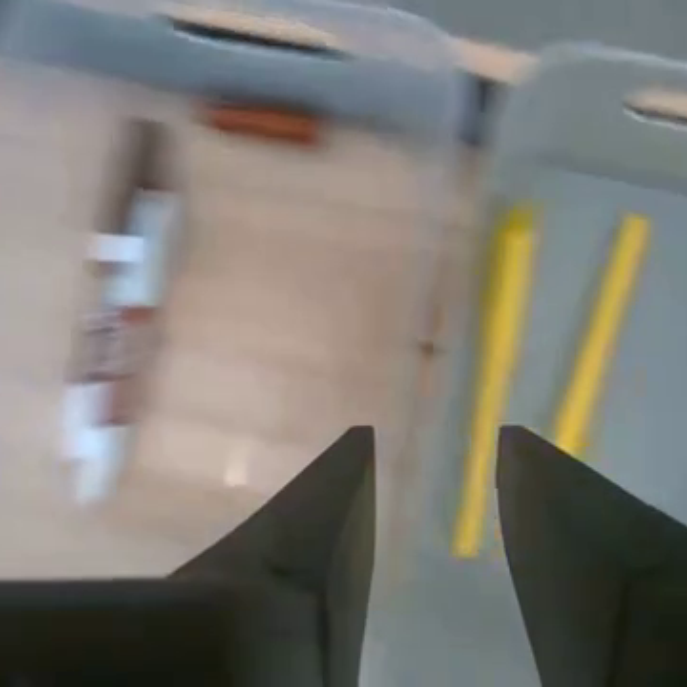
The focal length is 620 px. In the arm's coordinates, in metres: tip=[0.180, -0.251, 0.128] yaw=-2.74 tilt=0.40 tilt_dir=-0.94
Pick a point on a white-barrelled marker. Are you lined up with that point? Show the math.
White-barrelled marker: at (111, 333)
Going straight down, the gripper lands at: (441, 403)
Gap right in the picture ≈ -0.129 m
Gap up in the picture ≈ 0.027 m
Picture right, in the arm's axes = (cos(yaw), sin(yaw)) = (cos(-2.74), sin(-2.74)) = (-0.920, -0.391)
Picture up, in the arm's axes = (-sin(yaw), cos(yaw)) = (0.391, -0.920)
Move = gap right × picture right + gap up × picture up = -0.129 × (-0.920, -0.391) + 0.027 × (0.391, -0.920) = (0.129, 0.026) m
Target = tip + move = (0.180, -0.251) + (0.129, 0.026) = (0.309, -0.225) m
Distance to move = √(0.129² + 0.026²) = 0.132 m
Lined up (within 0.02 m)? 0.132 ≥ 0.02, so no
